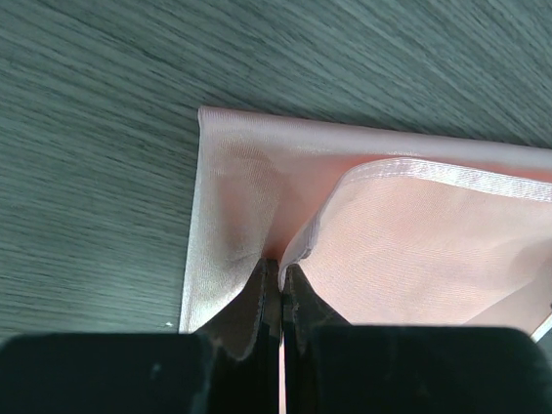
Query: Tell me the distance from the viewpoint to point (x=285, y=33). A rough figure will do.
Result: The depth is 4 in.
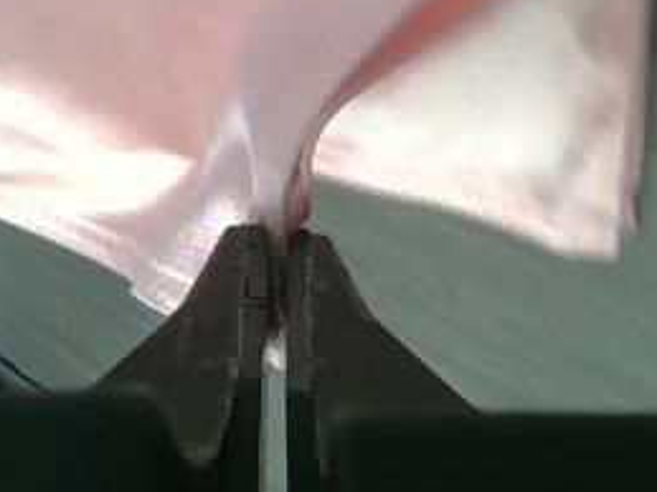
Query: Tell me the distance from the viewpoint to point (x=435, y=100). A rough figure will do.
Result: The depth is 8 in.
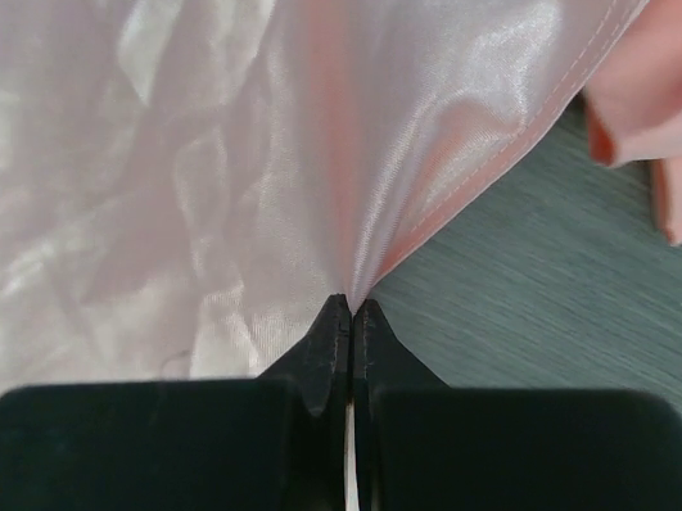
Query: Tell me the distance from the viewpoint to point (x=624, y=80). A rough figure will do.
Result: The depth is 6 in.
